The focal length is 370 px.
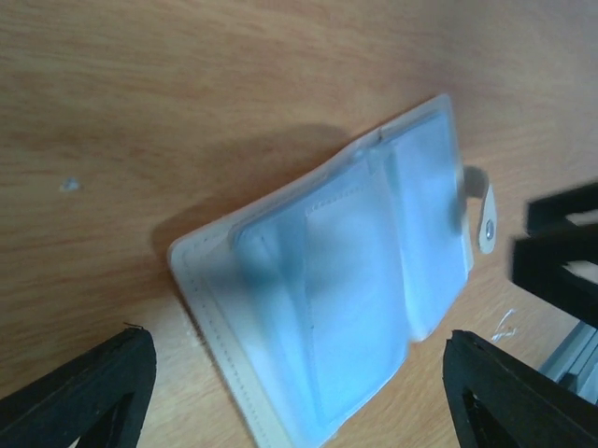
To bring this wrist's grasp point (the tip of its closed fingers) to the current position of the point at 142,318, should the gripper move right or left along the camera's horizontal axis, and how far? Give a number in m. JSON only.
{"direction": "left", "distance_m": 0.042}

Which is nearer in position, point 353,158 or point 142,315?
point 142,315

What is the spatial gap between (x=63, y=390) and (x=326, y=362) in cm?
9.0

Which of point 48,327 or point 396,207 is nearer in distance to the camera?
point 48,327

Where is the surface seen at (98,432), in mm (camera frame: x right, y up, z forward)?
(-43, -46, 79)

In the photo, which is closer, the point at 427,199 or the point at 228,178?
the point at 228,178

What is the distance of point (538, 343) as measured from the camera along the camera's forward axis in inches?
13.69

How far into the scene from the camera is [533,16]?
25.3 cm

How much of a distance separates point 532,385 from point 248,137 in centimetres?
9.3

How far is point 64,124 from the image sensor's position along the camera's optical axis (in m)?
0.081

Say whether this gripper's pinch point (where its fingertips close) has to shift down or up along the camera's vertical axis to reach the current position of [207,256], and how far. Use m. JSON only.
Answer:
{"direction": "up", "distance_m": 0.024}

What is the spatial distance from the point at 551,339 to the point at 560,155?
0.629 feet

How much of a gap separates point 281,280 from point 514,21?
9.29 inches

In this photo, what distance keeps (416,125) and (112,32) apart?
0.403 feet

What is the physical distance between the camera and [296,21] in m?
0.120

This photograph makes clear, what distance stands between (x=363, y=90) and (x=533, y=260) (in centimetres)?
8.6

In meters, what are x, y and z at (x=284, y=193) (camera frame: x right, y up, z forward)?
(-0.004, 0.009, 0.118)

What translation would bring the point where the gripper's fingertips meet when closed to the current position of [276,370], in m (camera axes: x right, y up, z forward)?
(-0.007, -0.016, 0.027)

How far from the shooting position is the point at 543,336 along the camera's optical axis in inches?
13.99

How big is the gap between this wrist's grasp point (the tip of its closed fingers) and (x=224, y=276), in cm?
3.1

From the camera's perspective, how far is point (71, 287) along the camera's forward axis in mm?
86

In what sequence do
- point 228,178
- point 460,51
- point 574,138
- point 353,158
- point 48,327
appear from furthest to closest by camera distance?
point 574,138, point 460,51, point 353,158, point 228,178, point 48,327

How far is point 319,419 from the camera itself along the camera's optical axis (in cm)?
13.7

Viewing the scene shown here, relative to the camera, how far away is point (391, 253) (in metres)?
0.153

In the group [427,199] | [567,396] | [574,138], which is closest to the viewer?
[567,396]

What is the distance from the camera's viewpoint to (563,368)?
42.2 centimetres

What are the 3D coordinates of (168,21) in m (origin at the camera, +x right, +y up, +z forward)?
(-0.033, 0.051, 0.093)
